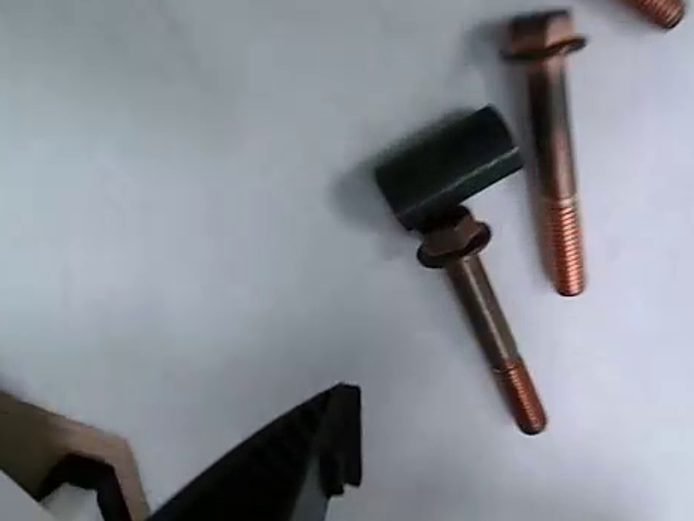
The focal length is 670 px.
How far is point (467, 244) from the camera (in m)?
0.177
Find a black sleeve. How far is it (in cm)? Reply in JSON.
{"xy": [449, 168], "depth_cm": 17.0}
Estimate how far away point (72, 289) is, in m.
0.182
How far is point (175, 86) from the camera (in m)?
0.168
